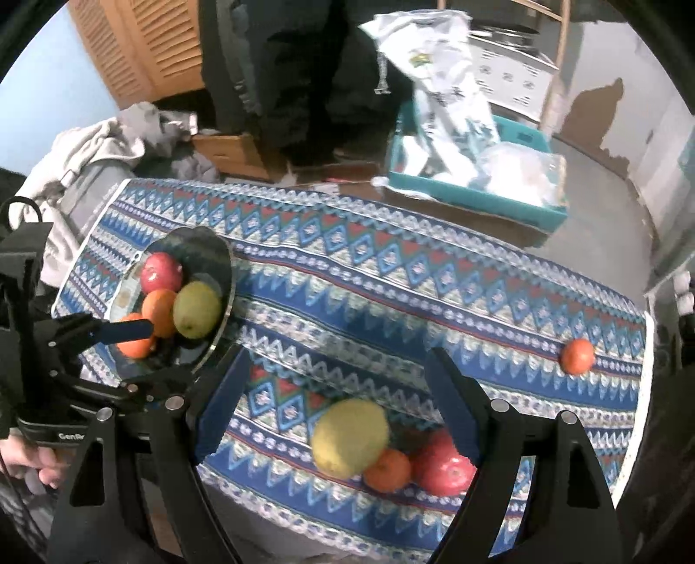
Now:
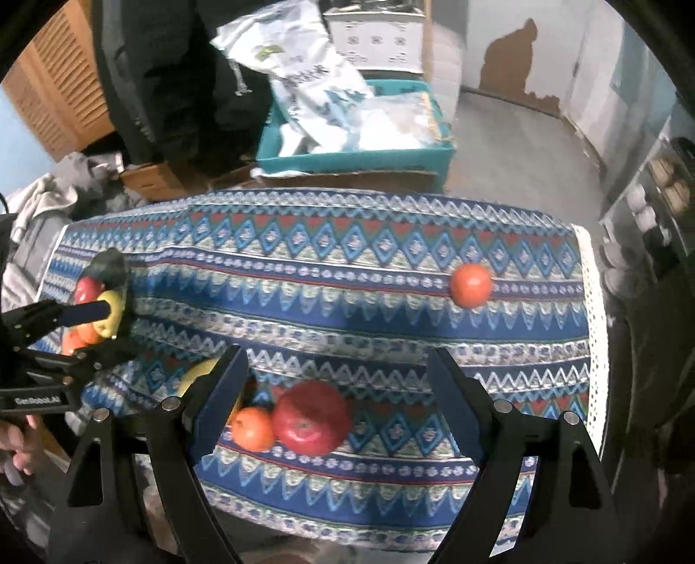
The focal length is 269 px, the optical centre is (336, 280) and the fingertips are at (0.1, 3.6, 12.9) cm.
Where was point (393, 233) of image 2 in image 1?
[528, 294]
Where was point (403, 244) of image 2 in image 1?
[533, 307]
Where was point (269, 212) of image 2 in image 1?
[419, 241]
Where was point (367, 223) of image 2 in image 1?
[510, 280]
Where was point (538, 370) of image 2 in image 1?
[600, 432]
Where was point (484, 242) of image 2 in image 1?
[588, 318]
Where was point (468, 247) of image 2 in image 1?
[577, 320]
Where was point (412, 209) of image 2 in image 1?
[546, 275]
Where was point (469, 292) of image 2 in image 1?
[578, 365]
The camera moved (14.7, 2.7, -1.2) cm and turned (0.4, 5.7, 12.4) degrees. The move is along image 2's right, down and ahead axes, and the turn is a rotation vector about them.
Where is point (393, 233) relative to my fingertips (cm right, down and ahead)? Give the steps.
Match in image 1: (528, 294)
Lens distortion: too large to triangulate
Depth ≈ 31.2 cm
Right of the camera ≈ 6.8 cm
Down from the camera ≈ -5.7 cm
From the fingertips = (right, down, depth) − fingertips = (6.8, -5.7, 31.2) − (0.1, 3.6, 12.9) = (6.7, -9.3, 18.3) cm
Between the fingers? no
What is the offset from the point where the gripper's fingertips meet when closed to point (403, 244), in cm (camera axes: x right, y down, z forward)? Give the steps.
Match in image 1: (533, 307)
Lens distortion: too large to triangulate
Depth ≈ 31.0 cm
Right of the camera ≈ 8.0 cm
Down from the camera ≈ -4.2 cm
From the fingertips = (right, down, depth) − fingertips = (8.0, -4.2, 31.0) − (0.1, 3.6, 12.9) = (7.9, -7.8, 18.1) cm
Between the fingers? no
